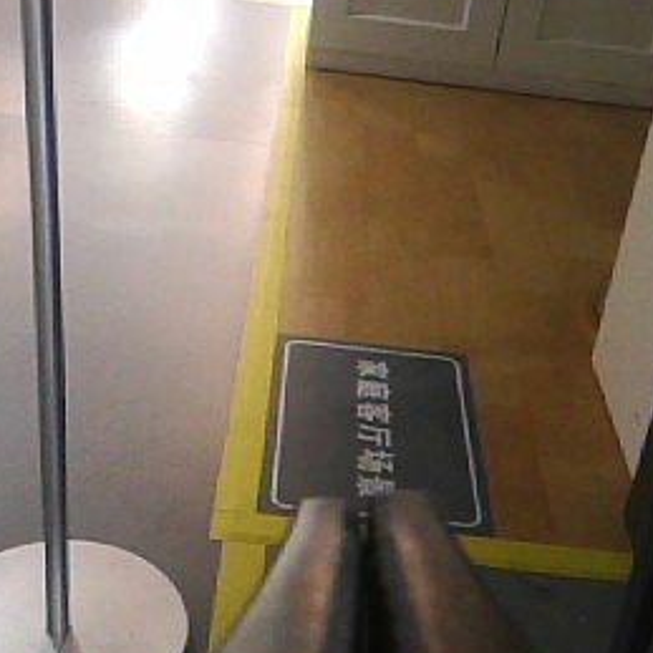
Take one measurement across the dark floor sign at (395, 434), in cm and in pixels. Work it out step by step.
Physical size: about 29.6 cm
Edges: (271, 422), (477, 443)
Apparent size = sqrt((477 - 271)^2 + (443 - 422)^2) = 207 px
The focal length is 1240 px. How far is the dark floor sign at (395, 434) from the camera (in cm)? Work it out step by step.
Distance from the camera = focal length * physical size / apparent size = 1240 * 29.6 / 207 = 177.3 cm
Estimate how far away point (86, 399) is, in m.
1.76
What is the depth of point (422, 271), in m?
2.23
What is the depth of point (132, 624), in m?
1.33
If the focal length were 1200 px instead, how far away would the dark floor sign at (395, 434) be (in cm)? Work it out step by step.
Distance from the camera = focal length * physical size / apparent size = 1200 * 29.6 / 207 = 171.6 cm
